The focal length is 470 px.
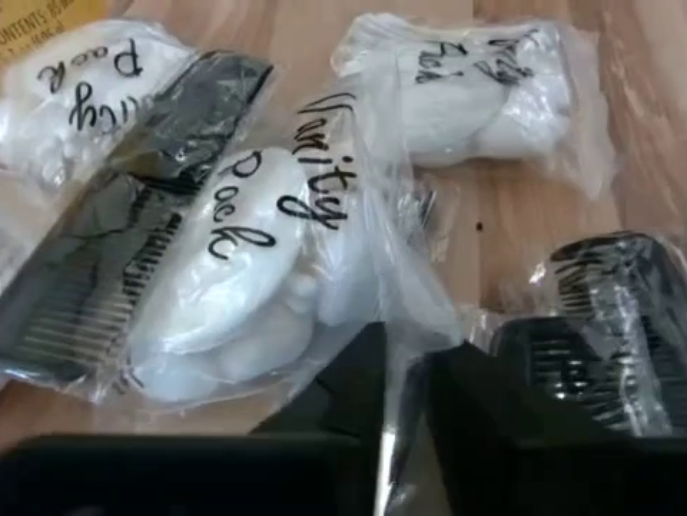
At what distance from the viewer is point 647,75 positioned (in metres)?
0.177

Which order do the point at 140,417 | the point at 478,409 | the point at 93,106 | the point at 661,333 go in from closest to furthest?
1. the point at 478,409
2. the point at 661,333
3. the point at 140,417
4. the point at 93,106

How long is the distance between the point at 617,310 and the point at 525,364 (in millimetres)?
24

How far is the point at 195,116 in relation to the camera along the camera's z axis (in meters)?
0.135

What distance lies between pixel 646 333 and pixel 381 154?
0.073 m

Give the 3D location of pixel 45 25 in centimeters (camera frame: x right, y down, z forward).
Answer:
(-11.1, -8.7, 17.6)

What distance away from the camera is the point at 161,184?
0.389ft

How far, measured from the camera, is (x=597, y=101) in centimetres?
16.9

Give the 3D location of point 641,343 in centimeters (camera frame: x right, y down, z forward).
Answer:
(6.2, 1.8, 9.4)

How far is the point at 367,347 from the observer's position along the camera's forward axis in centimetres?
8.9

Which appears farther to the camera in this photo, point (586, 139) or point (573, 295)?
point (586, 139)

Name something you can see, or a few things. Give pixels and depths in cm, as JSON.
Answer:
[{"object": "black comb", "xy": [102, 237], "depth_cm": 11.2}, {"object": "sachet", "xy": [391, 308], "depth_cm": 10.5}]

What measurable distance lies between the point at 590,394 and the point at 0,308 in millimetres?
129

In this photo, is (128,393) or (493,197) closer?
(128,393)

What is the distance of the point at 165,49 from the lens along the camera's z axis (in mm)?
171

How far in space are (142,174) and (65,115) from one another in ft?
0.154

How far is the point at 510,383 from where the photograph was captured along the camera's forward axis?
7.3cm

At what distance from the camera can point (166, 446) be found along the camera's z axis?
36mm
